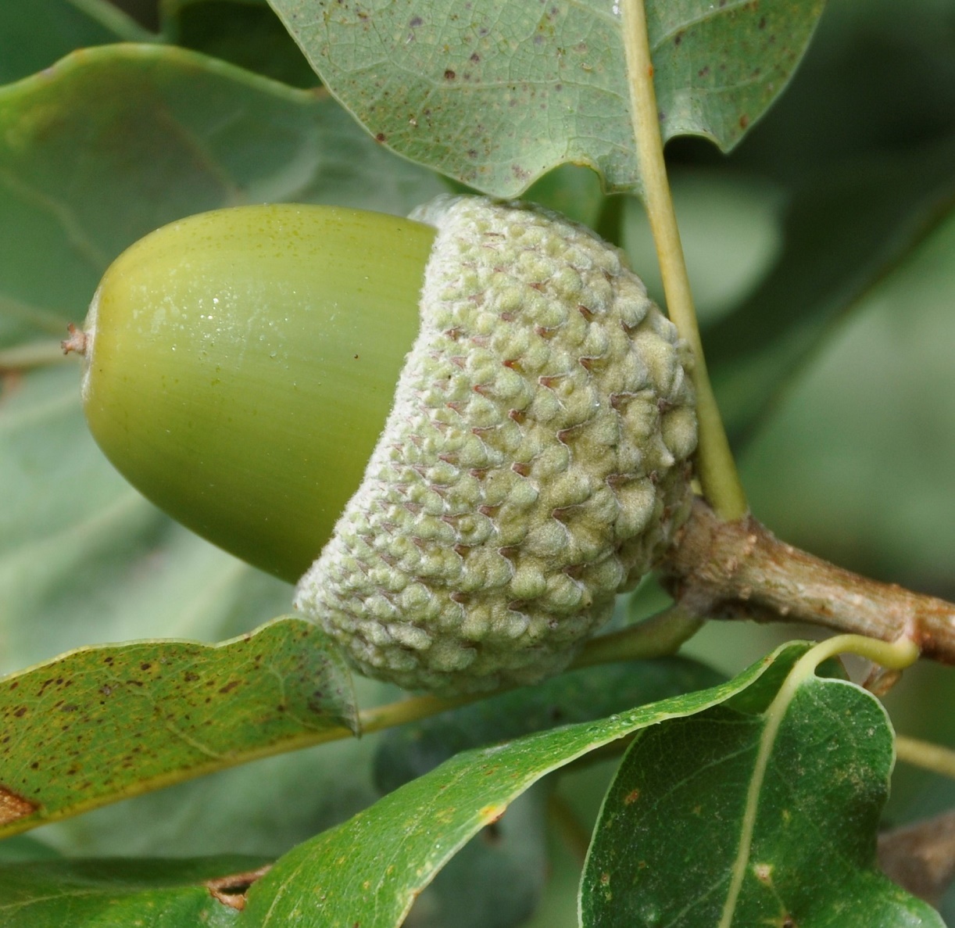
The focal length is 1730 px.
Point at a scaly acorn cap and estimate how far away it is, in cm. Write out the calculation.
Pixel: (509, 460)
Edge pixels: (433, 690), (589, 231)
Span in the image = √((589 − 433)² + (690 − 231)²) = 485 px
Real span ≈ 2.2 cm
Distance = focal length × real span ÷ span in the image = 1730 × 2.2 ÷ 485 = 7.8 cm
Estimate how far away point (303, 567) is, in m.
0.083
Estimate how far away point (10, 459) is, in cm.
11.1
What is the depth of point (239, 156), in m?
0.101
